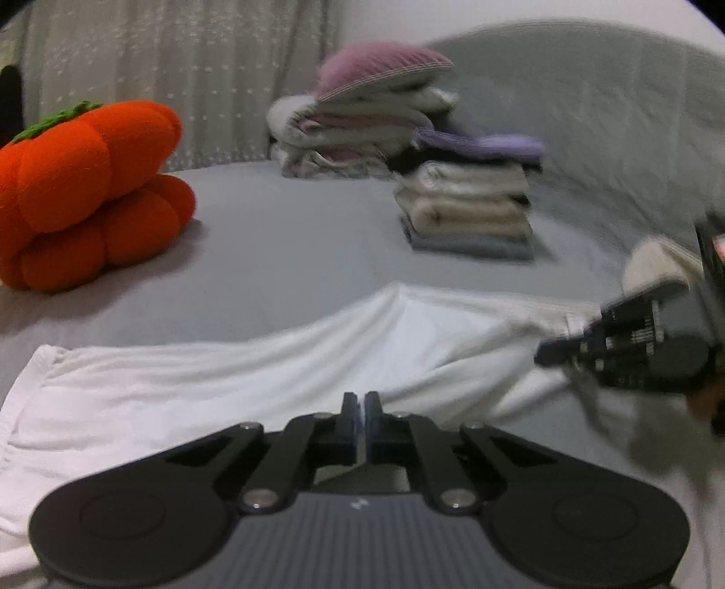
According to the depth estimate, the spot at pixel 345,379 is 0.238m from the camera.
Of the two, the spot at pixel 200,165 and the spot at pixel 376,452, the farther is the spot at pixel 200,165.
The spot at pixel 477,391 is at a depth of 0.213m.
